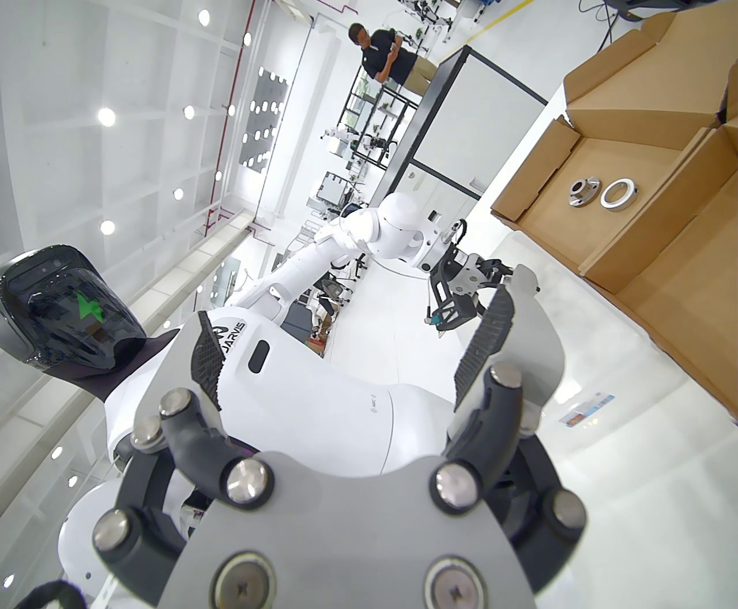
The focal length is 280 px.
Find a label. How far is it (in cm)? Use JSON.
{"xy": [585, 409], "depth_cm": 33.7}
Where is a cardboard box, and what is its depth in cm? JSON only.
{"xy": [629, 113], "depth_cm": 35.8}
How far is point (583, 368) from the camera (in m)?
0.360
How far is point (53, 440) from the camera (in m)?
3.839
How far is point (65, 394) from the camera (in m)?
3.963
